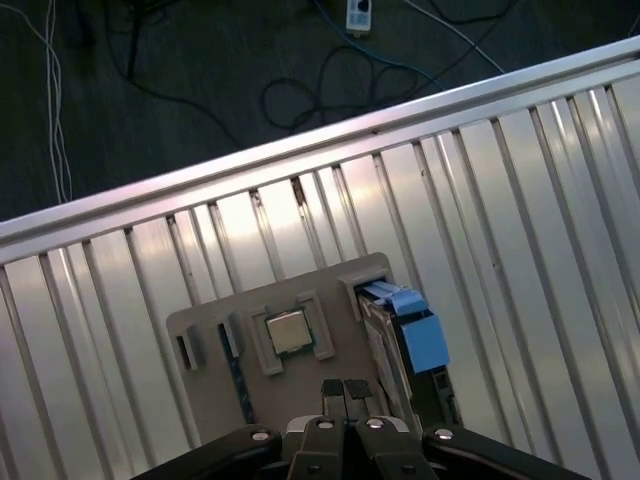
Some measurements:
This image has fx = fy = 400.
Query: How far does the camera sit from the point near 289,395?
Result: Around 35.3 cm
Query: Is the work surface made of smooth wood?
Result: No, it is ridged, silvery metal.
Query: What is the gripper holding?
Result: Nothing that can be seen.
Query: i need the depth for the point at 50,142
Result: Around 119.4 cm
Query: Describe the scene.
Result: A grey fixture plate sits on a ridged metal work surface, holding a small square chip-like piece and a few slotted parts, one with a blue tab. Black gripper fingers reach in from the bottom edge. Beyond the metal surface is a dark floor with loose cables and part of a power strip.
Query: With the point at 298,247 as zero, what's the depth of the point at 94,118?
Result: Around 82.9 cm
Query: Range to the point at 292,238?
Result: Around 36.8 cm
